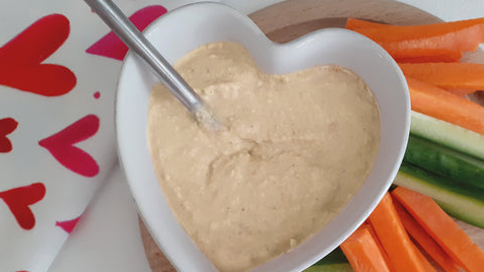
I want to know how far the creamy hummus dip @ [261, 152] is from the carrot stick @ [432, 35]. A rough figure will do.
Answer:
112 mm
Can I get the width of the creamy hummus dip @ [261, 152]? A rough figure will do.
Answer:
102 mm
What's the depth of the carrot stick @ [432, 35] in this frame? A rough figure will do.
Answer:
411 mm
